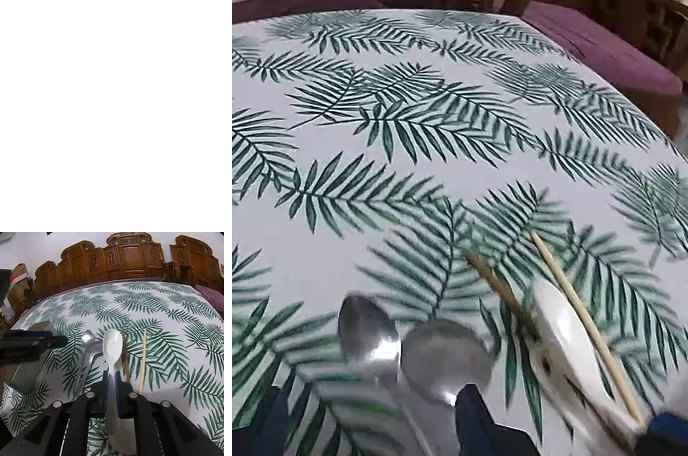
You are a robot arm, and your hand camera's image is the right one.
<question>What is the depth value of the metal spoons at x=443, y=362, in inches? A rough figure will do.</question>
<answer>about 8 in</answer>
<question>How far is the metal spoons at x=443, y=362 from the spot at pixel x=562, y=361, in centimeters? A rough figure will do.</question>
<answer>about 6 cm</answer>
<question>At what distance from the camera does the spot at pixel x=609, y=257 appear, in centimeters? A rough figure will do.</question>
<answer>about 28 cm</answer>
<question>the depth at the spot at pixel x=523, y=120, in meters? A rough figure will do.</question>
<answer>about 0.38 m</answer>
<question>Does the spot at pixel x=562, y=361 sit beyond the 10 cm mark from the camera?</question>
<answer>yes</answer>
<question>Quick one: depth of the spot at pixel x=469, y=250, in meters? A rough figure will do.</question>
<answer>about 0.25 m</answer>
